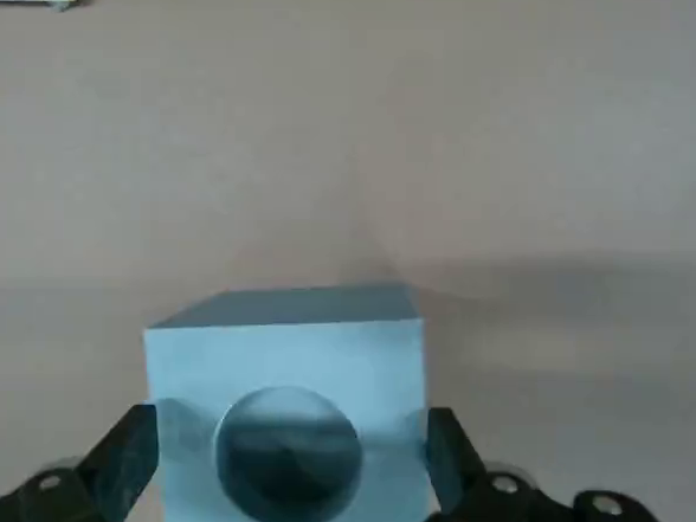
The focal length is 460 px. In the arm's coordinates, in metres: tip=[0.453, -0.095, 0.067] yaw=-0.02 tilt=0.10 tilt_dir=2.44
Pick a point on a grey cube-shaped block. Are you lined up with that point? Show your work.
Grey cube-shaped block: pixel (294, 448)
Where the gripper would land: (295, 412)
Gap right in the picture ≈ -0.001 m
Gap up in the picture ≈ -0.013 m
Picture right, in the arm's axes = (cos(yaw), sin(yaw)) = (cos(-0.02), sin(-0.02)) = (1.000, -0.020)
Picture up, in the arm's axes = (-sin(yaw), cos(yaw)) = (0.020, 1.000)
Move = gap right * picture right + gap up * picture up = -0.001 * (1.000, -0.020) + (-0.013) * (0.020, 1.000) = (-0.001, -0.013) m
Target = tip + move = (0.453, -0.095) + (-0.001, -0.013) = (0.452, -0.108) m
Length of the move = sqrt((-0.001)^2 + (-0.013)^2) = 0.013 m
Lined up (within 0.02 m)? 0.013 < 0.02, so yes
